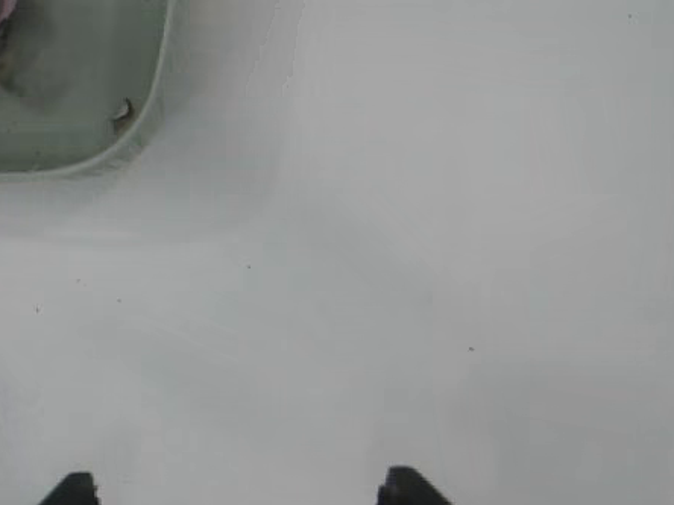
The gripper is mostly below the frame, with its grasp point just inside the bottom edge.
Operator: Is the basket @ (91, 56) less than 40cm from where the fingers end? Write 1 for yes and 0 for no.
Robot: 1
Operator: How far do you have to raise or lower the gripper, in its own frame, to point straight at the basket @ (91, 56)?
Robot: 5.1cm up
